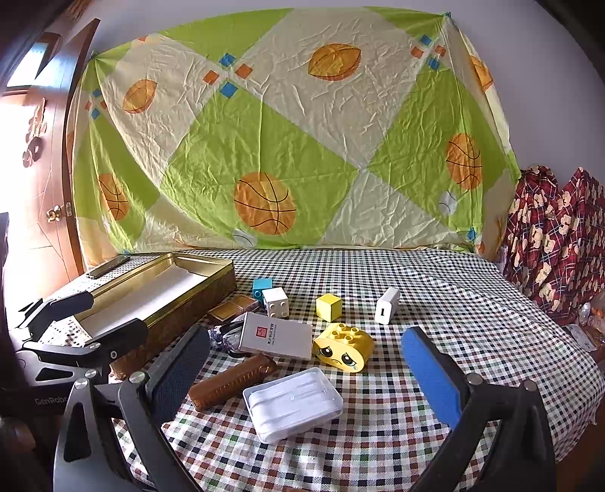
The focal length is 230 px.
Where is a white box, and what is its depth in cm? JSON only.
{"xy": [278, 337], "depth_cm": 23.8}
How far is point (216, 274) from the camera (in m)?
0.36
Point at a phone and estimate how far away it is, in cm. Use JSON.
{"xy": [114, 262], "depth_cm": 54.8}
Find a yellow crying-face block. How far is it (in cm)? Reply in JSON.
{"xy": [345, 347], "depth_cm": 22.5}
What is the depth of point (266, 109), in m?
0.47
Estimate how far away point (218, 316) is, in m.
0.31
